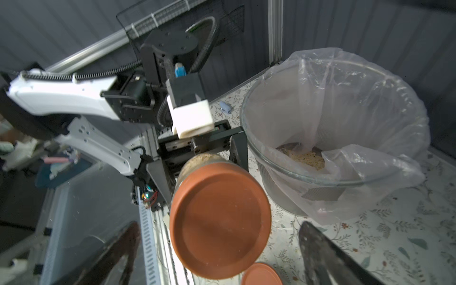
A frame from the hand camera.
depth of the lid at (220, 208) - 4.7 inches
